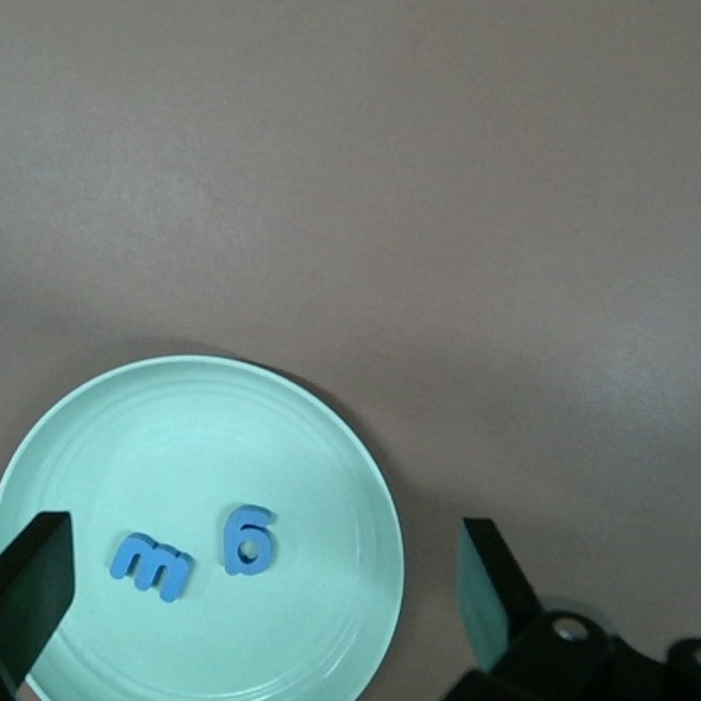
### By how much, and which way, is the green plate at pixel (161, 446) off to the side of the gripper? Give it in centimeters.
Looks like 6.4 cm to the left.

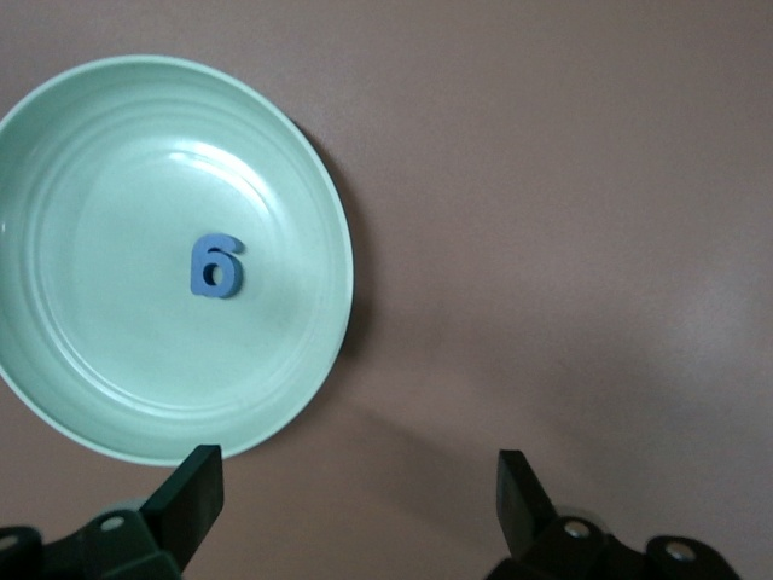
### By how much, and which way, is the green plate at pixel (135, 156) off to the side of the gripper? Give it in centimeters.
Looks like 12.3 cm to the left.

